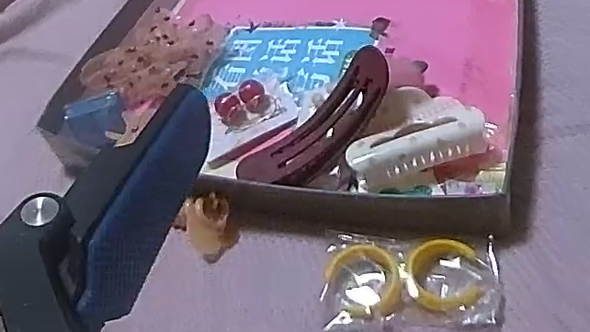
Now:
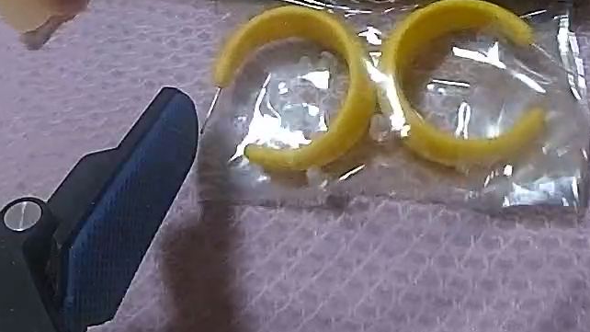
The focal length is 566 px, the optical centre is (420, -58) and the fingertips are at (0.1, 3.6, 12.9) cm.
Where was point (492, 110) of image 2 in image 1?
[456, 286]
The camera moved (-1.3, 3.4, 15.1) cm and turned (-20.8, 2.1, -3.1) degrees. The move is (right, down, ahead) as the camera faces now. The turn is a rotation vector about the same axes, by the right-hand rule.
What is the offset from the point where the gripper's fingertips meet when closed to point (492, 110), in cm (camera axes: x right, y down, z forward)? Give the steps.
In image 1: (456, 286)
Lens distortion: too large to triangulate
Depth ≈ 11.7 cm
Right of the camera = (x - centre x) · depth / focal length = (492 - 420) · 11.7 / 566 = 1.5 cm
Down from the camera = (y - centre y) · depth / focal length = (110 - (-58)) · 11.7 / 566 = 3.5 cm
Offset = (right, down, depth) - fingertips = (1.5, 3.5, 11.7) - (0.1, 3.6, 12.9) = (1.4, -0.1, -1.2) cm
Between the fingers? yes
